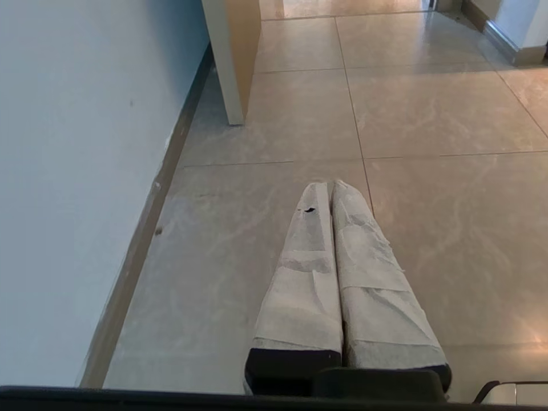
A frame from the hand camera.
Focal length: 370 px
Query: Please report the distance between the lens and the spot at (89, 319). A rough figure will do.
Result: 746 mm
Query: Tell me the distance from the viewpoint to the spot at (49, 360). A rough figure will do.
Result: 635 mm
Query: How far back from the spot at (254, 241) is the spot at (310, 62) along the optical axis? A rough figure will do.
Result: 687 mm
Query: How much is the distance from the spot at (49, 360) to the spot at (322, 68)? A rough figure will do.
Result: 1431 mm
